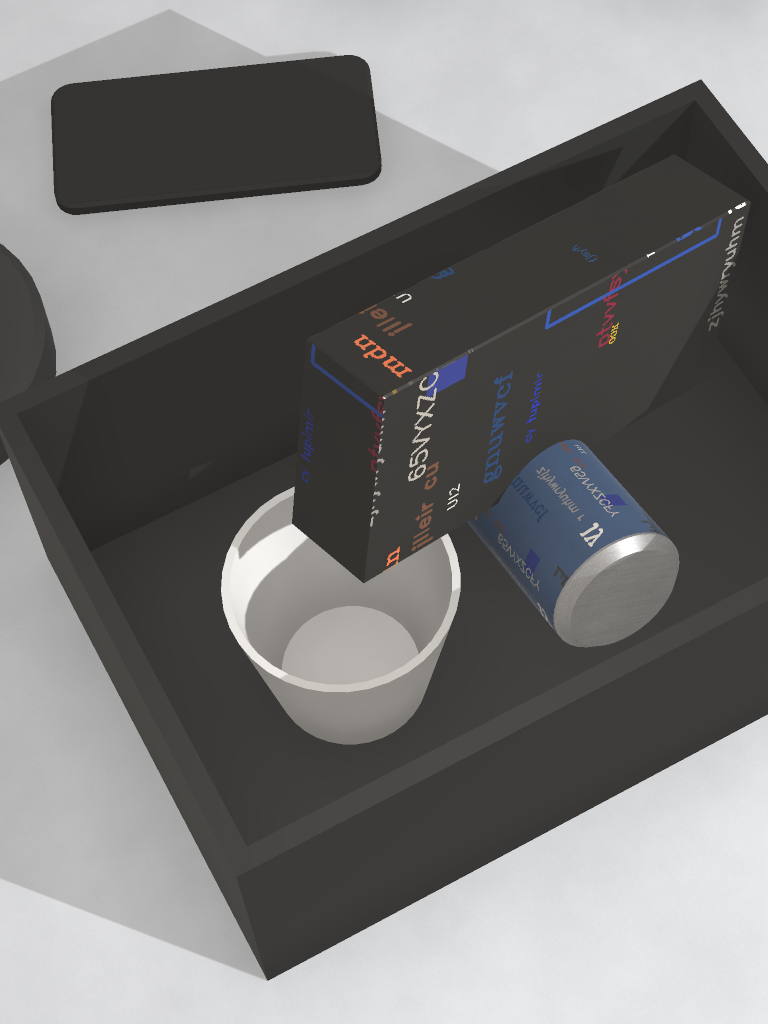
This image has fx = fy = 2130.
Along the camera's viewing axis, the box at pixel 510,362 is 28.8in out.
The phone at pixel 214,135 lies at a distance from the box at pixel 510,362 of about 11.2in.
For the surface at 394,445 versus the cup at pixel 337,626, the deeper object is the cup at pixel 337,626.
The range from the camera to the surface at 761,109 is 38.0in.
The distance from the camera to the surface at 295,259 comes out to 36.9in.
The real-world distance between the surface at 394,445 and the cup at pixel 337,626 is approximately 6.0in.
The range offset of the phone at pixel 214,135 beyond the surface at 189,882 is 6.1in.
